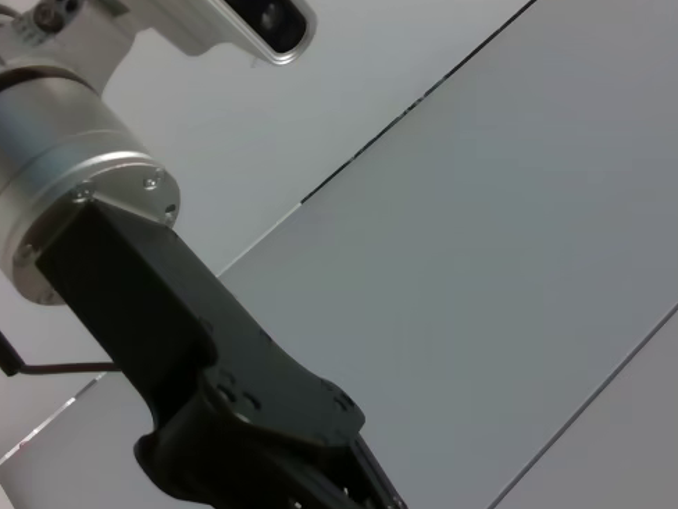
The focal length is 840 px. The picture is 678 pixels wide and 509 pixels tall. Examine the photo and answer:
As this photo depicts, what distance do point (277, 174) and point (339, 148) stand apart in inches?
3.10

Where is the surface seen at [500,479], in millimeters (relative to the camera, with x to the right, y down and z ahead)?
(118, 163, 606)

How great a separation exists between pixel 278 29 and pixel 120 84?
0.514 m

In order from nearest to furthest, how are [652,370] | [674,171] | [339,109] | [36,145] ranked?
[36,145] → [652,370] → [674,171] → [339,109]

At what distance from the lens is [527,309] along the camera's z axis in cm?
70.0

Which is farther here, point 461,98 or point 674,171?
point 461,98

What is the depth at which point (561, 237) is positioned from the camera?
73.9 cm

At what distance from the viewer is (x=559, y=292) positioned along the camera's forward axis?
0.700 metres

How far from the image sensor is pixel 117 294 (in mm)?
211

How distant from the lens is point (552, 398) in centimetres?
63.5

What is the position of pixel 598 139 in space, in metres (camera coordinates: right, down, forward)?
(0.249, -0.110, 0.805)

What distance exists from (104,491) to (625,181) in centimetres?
53.6

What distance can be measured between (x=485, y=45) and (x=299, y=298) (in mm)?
387

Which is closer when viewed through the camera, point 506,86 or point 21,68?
point 21,68

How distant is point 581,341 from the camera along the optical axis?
659 millimetres

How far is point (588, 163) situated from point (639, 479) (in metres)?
0.326

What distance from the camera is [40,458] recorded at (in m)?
0.790

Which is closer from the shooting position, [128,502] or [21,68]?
[21,68]

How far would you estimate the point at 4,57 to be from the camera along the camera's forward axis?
0.780ft

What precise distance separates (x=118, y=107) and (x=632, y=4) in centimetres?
56.4

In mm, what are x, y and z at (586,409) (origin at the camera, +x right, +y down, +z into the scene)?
(185, 116, 620)

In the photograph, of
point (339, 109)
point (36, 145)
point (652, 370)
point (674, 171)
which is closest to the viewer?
point (36, 145)

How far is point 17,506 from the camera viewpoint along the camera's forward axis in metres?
0.763
